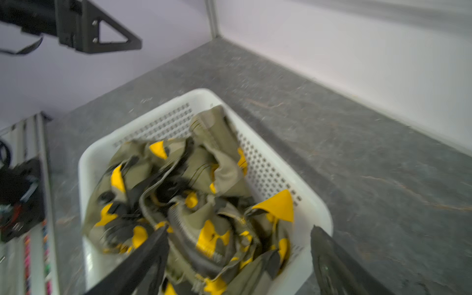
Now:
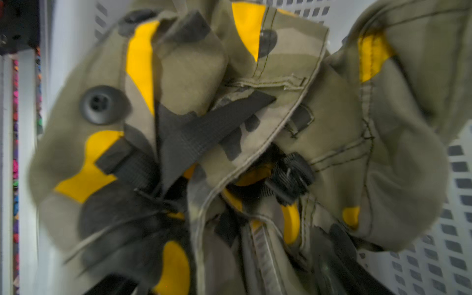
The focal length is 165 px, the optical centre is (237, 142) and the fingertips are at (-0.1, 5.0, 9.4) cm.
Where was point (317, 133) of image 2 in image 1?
[190, 169]
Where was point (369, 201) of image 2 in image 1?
[216, 181]
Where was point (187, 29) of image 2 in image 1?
[130, 162]
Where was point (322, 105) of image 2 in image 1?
[191, 160]
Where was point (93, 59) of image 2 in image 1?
[98, 186]
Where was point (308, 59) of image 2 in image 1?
[181, 149]
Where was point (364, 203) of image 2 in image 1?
[215, 182]
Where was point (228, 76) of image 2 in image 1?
[154, 171]
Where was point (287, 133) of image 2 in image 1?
[177, 174]
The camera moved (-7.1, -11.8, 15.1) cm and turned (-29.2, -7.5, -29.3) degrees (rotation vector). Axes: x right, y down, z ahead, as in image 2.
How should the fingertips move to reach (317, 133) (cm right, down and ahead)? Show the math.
Match in image 1: (190, 169)
Lens distortion: small
With the camera's turn undone = (190, 169) rotated by (29.2, 7.5, 29.3) degrees = (224, 63)
Shift in x = 224 - 317 = -93 px
Pixels from centre = 224 - 237 = -13 px
Depth = (focal length * move right - pixels from centre * move ahead) / shift = (165 * (-7.1) - (-13) * 15.1) / (-93) = (-1171.5 - (-196.3)) / (-93) = -975.2 / (-93) = 10.5 cm
Right of the camera = (x - centre x) * depth / focal length = (317 - 237) * 10.5 / 165 = 5.1 cm
Down from the camera = (y - centre y) * depth / focal length = (133 - 142) * 10.5 / 165 = -0.6 cm
From the fingertips = (right, down, depth) - fingertips = (5.1, -0.6, 10.5) - (-0.1, 5.0, 9.4) = (5.2, -5.6, 1.1) cm
Between the fingers? no
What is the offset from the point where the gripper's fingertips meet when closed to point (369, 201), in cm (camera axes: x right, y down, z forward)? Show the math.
Match in image 1: (216, 181)
Lens distortion: small
With the camera's turn undone = (216, 181) rotated by (29.2, 7.5, 29.3) degrees = (242, 89)
Shift in x = 242 - 369 = -127 px
Pixels from centre = 242 - 237 = 5 px
Depth = (focal length * move right - pixels from centre * move ahead) / shift = (165 * (-7.1) - 5 * 15.1) / (-127) = (-1171.5 - 75.5) / (-127) = -1247 / (-127) = 9.8 cm
Right of the camera: about 7.8 cm
Down from the camera: about 3.3 cm
From the fingertips = (right, down, depth) - fingertips = (7.8, 3.3, 9.8) - (-0.1, 5.0, 9.4) = (7.9, -1.7, 0.4) cm
Between the fingers? no
